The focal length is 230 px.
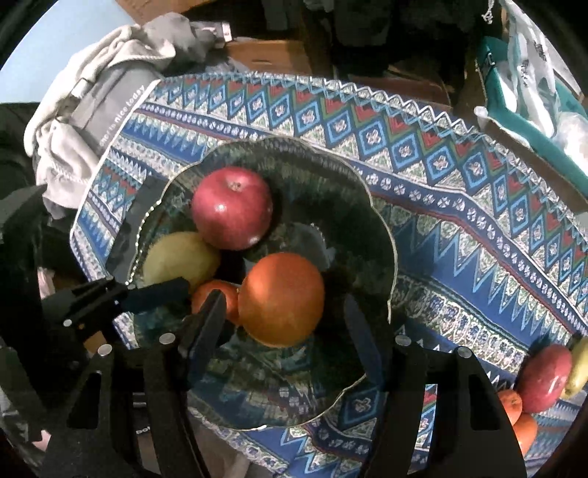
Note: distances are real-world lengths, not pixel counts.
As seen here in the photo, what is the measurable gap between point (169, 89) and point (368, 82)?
1.694 ft

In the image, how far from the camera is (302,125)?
0.729ft

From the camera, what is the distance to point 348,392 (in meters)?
0.134

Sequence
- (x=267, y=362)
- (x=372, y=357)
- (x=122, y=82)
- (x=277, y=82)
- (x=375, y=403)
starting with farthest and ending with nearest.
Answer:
(x=122, y=82) → (x=277, y=82) → (x=267, y=362) → (x=375, y=403) → (x=372, y=357)

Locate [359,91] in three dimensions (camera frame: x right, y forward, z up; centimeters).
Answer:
(8.1, 19.7, 15.7)

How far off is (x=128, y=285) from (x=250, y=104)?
0.242 metres

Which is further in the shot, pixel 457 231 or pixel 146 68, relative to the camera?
pixel 146 68

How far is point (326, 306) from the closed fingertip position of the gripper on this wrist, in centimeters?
5.4

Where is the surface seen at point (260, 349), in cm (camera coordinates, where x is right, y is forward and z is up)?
(-2.2, 18.9, -10.1)

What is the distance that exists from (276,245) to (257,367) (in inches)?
4.57

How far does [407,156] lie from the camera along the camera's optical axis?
0.588 ft

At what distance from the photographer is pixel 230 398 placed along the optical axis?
0.575 feet

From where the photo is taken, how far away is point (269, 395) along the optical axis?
17.1 centimetres

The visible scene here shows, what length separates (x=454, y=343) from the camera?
0.123 meters

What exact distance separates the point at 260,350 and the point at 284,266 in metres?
0.101

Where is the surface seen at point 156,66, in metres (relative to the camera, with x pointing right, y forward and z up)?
(-0.295, 0.347, 0.394)

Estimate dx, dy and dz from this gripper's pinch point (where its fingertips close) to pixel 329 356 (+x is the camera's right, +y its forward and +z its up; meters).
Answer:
(0.034, 0.028, -0.055)

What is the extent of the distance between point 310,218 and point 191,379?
0.161m

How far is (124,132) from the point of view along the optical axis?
12.83 inches

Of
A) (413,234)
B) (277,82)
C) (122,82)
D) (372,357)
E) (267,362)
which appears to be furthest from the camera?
(122,82)

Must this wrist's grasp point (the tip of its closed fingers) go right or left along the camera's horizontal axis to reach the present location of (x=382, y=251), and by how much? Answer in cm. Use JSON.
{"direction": "right", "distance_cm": 5.9}

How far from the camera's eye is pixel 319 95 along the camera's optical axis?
0.215 m

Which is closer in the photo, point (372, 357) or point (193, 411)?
point (372, 357)

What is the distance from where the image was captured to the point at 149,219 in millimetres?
213

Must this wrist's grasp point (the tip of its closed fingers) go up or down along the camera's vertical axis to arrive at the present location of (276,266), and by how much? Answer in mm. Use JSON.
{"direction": "up", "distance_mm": 19}

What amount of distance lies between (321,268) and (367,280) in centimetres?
4.9

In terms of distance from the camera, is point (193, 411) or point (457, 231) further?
point (193, 411)
